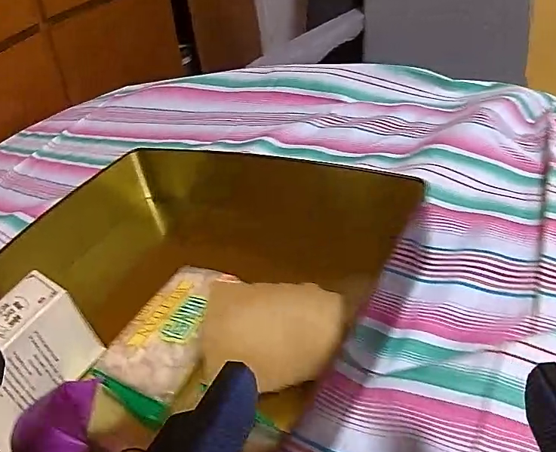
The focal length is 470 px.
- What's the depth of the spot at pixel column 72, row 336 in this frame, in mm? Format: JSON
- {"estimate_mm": 250}
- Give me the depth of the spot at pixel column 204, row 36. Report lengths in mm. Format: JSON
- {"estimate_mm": 1227}
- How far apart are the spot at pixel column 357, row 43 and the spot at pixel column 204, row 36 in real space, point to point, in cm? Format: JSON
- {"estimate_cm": 46.6}
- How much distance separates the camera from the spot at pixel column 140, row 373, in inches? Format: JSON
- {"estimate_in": 9.2}
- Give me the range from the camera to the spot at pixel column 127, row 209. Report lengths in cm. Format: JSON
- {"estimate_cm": 40.8}
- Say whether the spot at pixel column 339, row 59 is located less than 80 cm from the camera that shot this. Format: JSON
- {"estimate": false}
